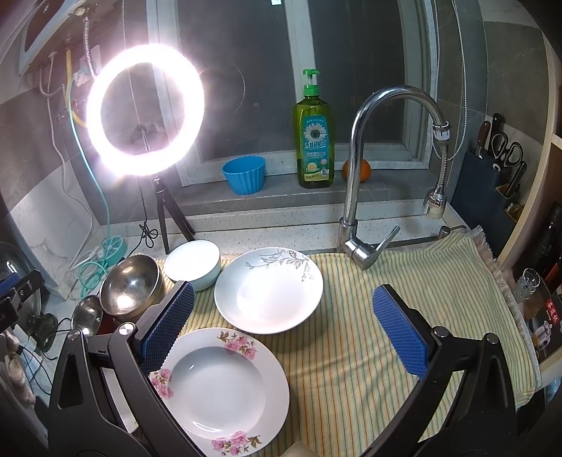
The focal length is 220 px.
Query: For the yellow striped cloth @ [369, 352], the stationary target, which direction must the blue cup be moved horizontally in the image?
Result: right
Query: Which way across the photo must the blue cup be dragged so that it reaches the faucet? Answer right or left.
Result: right
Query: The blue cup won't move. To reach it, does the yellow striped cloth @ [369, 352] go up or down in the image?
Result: up
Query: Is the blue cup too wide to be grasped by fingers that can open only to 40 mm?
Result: yes
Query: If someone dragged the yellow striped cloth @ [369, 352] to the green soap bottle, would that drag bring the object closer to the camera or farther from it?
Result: farther
